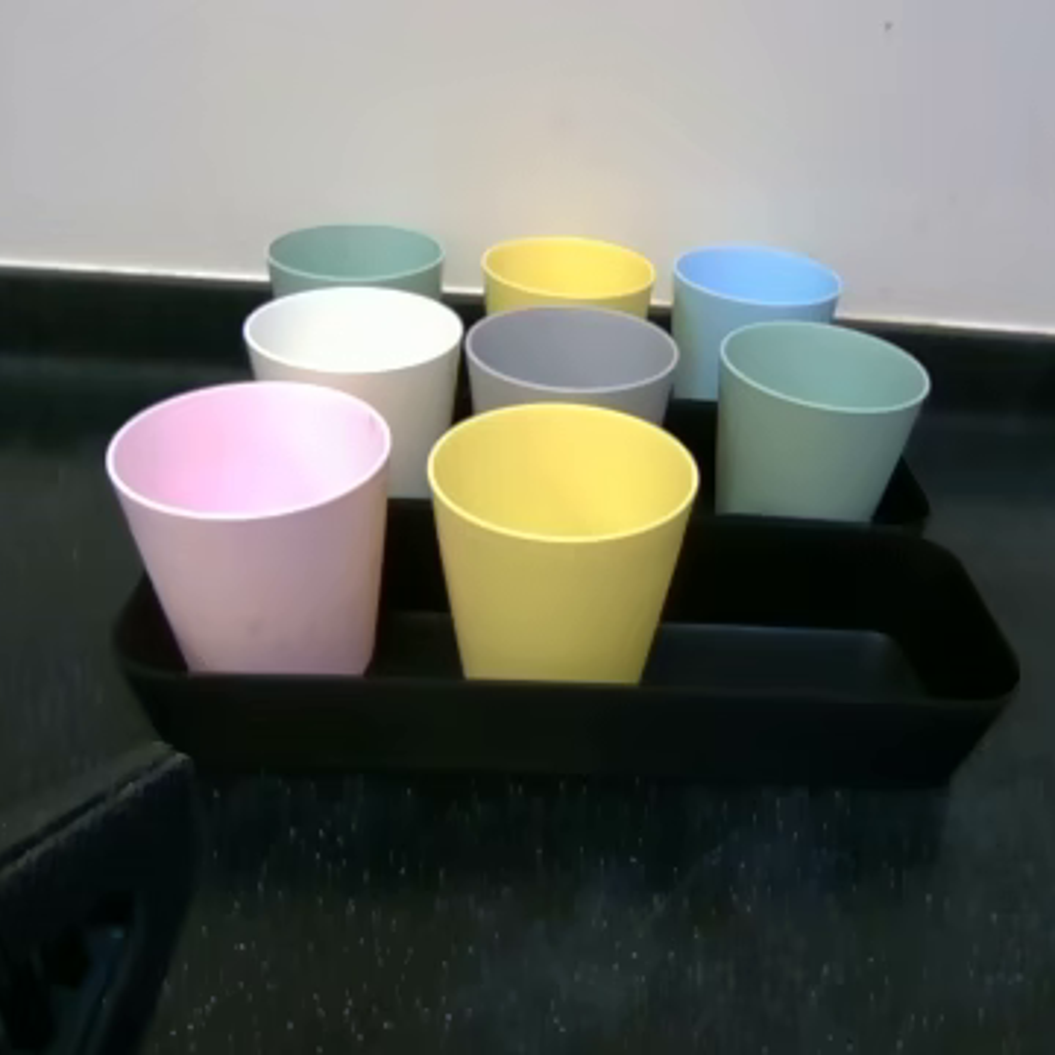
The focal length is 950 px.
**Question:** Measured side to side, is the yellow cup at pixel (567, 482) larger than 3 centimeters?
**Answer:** yes

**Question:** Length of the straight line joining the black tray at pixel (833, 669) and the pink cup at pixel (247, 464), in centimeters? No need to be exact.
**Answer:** around 20 centimeters

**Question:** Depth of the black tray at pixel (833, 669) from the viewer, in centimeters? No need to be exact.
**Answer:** around 33 centimeters

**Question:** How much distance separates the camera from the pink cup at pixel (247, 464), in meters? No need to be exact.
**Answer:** around 0.29 meters

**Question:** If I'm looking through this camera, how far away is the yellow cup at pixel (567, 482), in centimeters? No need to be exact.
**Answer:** around 30 centimeters

